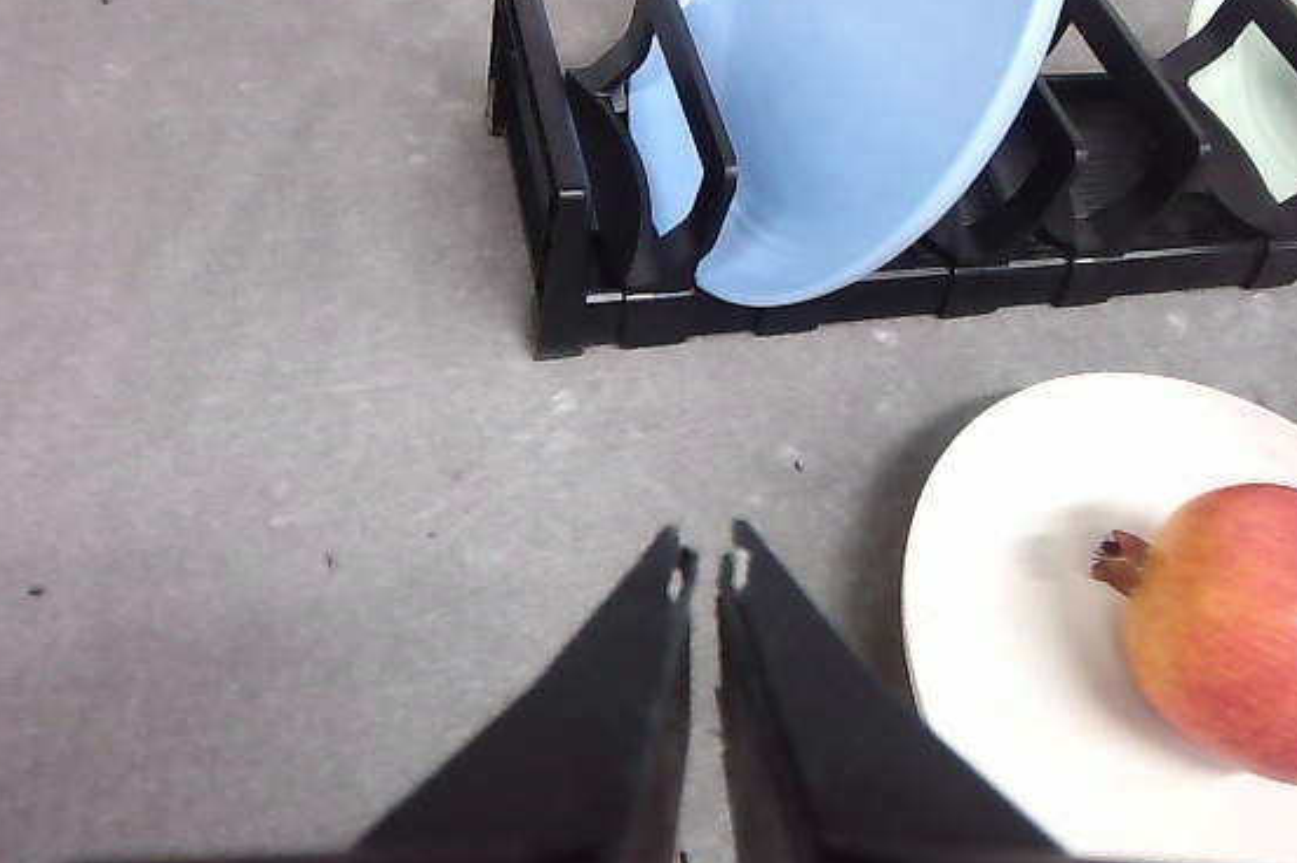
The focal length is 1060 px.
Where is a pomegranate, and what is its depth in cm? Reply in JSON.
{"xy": [1277, 608], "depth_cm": 26.9}
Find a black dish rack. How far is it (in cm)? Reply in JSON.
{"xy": [1115, 193], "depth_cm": 43.8}
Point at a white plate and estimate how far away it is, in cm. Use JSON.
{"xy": [1021, 681], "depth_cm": 32.0}
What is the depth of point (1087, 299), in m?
0.42
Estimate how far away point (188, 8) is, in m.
0.42
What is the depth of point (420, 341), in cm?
35.2
